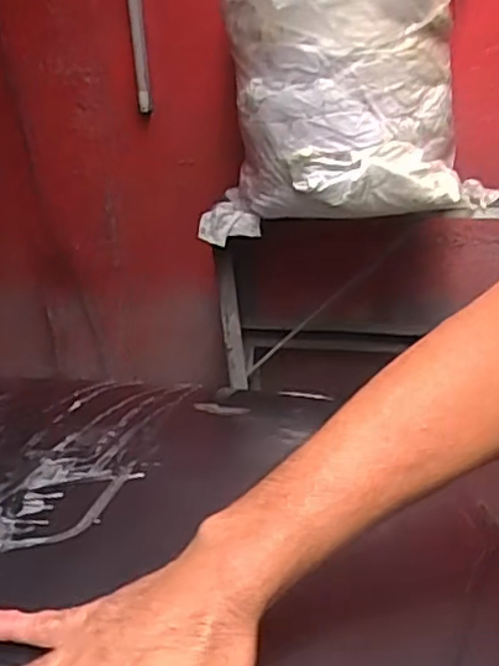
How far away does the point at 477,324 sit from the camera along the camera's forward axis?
0.404m

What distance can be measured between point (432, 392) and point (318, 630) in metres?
0.168

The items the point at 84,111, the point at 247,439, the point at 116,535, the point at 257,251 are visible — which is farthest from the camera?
the point at 84,111

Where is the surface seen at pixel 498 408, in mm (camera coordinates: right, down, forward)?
(136, 41, 387)

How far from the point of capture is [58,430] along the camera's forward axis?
2.420 feet

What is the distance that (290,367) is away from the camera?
2.039m

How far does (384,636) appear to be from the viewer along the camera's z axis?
454 millimetres

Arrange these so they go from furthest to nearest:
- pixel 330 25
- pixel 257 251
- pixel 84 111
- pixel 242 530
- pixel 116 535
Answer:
pixel 84 111, pixel 257 251, pixel 330 25, pixel 116 535, pixel 242 530

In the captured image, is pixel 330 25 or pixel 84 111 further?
pixel 84 111

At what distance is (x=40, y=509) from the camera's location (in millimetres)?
584

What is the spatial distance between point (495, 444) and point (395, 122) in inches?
47.11

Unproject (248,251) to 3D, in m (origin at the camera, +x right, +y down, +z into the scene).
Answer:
(-0.001, -0.206, 1.805)

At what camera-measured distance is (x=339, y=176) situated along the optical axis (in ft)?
4.990

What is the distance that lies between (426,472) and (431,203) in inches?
49.25

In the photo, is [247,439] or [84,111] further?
[84,111]

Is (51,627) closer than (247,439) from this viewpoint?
Yes

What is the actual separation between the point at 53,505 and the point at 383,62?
1.139 meters

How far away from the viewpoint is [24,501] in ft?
1.954

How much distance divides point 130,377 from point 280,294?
0.747 m

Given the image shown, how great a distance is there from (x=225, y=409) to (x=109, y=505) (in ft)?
1.250

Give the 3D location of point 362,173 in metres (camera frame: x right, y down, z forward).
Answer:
(0.240, -0.338, 1.507)

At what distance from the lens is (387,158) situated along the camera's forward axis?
4.887 ft

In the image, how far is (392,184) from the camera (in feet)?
4.966
